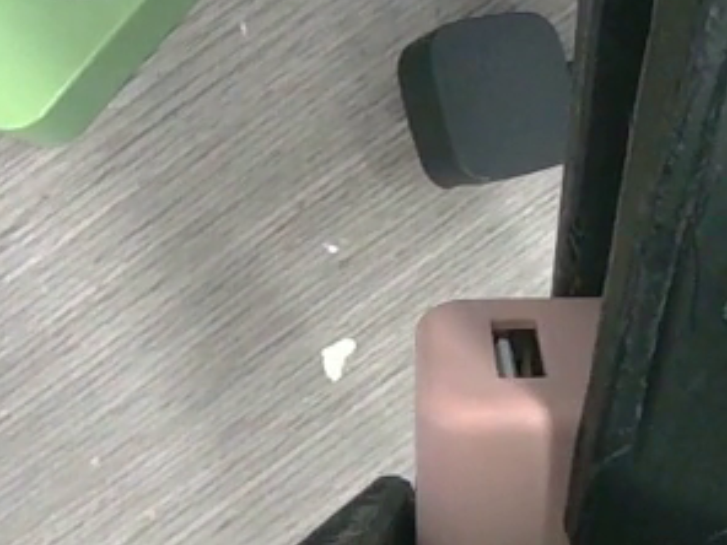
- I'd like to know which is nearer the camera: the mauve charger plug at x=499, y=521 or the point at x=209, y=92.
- The mauve charger plug at x=499, y=521 is nearer the lens.
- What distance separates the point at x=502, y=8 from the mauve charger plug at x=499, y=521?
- About 7.3 in, straight-line.
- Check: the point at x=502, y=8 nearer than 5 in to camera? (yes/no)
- No
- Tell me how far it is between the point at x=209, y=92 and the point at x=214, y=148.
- About 0.5 in.
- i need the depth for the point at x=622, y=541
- Its depth is about 4.0 in.
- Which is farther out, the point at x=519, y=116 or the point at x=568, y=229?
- The point at x=519, y=116, by depth.
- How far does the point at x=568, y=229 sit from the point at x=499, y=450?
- Straight line: 1.3 in.
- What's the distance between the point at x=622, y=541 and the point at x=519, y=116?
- It comes to 5.8 in.
